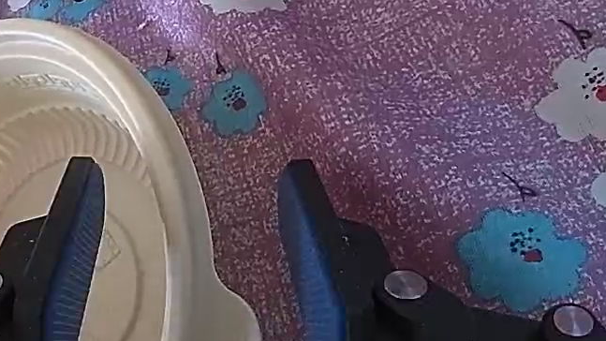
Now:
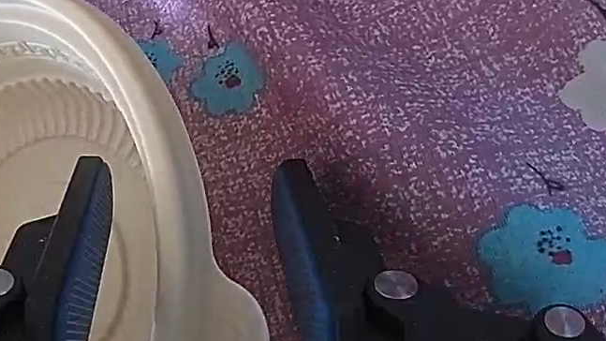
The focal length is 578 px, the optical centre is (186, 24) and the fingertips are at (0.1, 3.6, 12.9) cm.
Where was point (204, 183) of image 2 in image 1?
[209, 197]
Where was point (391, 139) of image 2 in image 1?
[379, 153]
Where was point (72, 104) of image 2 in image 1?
[89, 129]
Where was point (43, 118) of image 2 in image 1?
[63, 142]
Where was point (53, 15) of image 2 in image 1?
[69, 51]
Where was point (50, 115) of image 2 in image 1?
[69, 139]
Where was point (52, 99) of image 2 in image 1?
[71, 125]
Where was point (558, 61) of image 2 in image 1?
[534, 79]
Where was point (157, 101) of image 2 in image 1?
[163, 126]
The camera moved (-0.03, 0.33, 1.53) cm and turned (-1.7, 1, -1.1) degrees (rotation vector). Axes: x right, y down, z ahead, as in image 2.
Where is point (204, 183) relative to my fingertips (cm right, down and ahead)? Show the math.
In image 1: (209, 197)
Lens distortion: small
Corrected for the turn = (209, 197) rotated by (1.7, -1, 1.1) degrees = (196, 179)
Shift in x = 196 − 204 = -8 px, too small to triangulate
Depth by eye ≈ 14.4 cm
Right of the camera = (x − centre x) × depth ÷ focal length = (204 − 186) × 14.4 ÷ 578 = 0.4 cm
Down from the camera = (y − centre y) × depth ÷ focal length = (183 − 24) × 14.4 ÷ 578 = 4.0 cm
Offset = (right, down, depth) − fingertips = (0.4, 4.0, 14.4) − (0.1, 3.6, 12.9) = (0.3, 0.4, 1.5) cm
Would the fingertips close on that exact spot? maybe
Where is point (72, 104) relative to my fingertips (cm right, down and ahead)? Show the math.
In image 1: (89, 129)
Lens distortion: small
Corrected for the turn = (89, 129) rotated by (1.7, -1, 1.1) degrees = (77, 110)
Shift in y = 110 − 104 = 6 px, too small to triangulate
Depth by eye ≈ 16.6 cm
Right of the camera = (x − centre x) × depth ÷ focal length = (72 − 186) × 16.6 ÷ 578 = -3.3 cm
Down from the camera = (y − centre y) × depth ÷ focal length = (104 − 24) × 16.6 ÷ 578 = 2.3 cm
Offset = (right, down, depth) − fingertips = (-3.3, 2.3, 16.6) − (0.1, 3.6, 12.9) = (-3.4, -1.3, 3.7) cm
Would the fingertips close on that exact spot? no
